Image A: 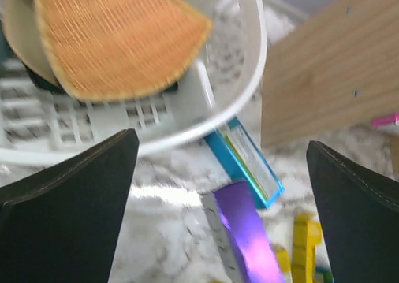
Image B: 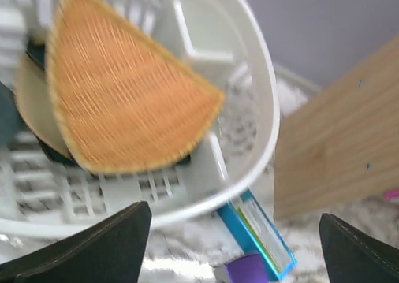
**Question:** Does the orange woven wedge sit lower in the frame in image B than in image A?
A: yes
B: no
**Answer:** A: yes

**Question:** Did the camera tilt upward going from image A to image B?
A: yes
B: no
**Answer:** A: yes

